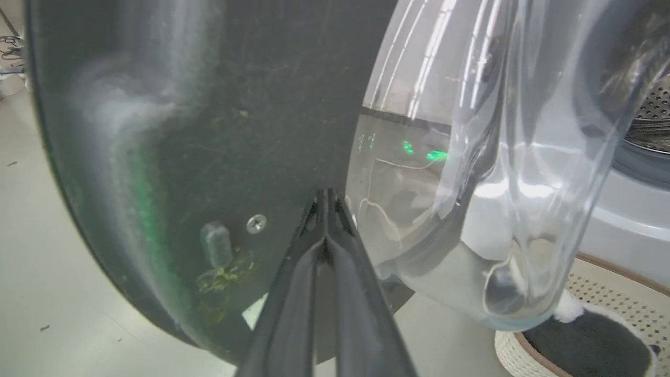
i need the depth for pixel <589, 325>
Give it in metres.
approx. 0.377 metres
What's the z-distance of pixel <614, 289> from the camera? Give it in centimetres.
approx. 41.2 centimetres
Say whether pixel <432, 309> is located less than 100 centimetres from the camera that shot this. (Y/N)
Y
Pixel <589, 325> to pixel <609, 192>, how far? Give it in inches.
approx. 8.4 inches
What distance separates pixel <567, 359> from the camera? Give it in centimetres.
approx. 35.8 centimetres
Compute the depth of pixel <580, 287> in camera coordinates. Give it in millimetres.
approx. 446 millimetres
